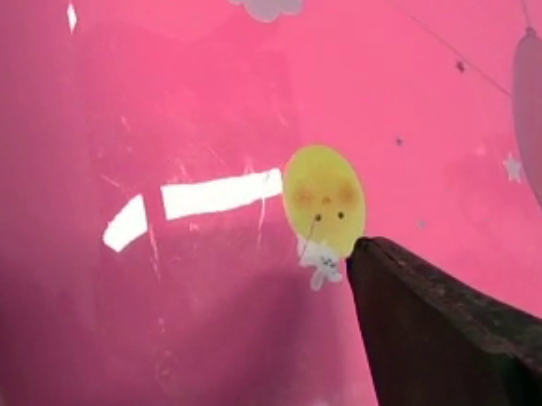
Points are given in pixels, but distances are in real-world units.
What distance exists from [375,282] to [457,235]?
0.208 feet

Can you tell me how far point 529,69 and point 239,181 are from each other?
0.147 metres

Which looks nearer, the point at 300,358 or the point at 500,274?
the point at 300,358

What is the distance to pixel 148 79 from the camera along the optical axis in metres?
0.141

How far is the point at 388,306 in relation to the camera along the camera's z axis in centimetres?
13.2

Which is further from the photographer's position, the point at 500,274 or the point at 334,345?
the point at 500,274

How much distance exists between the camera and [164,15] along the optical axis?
146mm

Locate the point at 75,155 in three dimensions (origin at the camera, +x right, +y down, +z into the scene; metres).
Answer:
(-0.037, -0.009, 0.131)

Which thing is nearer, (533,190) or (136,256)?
(136,256)

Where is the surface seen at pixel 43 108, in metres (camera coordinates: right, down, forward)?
(-0.044, -0.018, 0.132)

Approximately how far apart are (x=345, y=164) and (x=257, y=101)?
0.093ft

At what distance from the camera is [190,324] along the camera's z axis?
13.8 cm

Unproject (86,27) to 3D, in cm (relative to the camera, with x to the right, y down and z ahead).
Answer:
(-3.6, -3.4, 13.6)

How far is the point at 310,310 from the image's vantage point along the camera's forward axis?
6.16 inches

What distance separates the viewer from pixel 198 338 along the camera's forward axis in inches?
5.43

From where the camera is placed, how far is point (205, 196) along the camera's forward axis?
0.144 meters

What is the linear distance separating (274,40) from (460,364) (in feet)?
0.301

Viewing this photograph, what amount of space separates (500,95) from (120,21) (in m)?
0.137

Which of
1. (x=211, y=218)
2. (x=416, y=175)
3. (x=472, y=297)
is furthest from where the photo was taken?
(x=416, y=175)

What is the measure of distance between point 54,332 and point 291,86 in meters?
0.077

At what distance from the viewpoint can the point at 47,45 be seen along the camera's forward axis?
0.133m

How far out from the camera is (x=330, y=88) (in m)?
0.175

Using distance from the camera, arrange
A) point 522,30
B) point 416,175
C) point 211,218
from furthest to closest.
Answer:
point 522,30 → point 416,175 → point 211,218
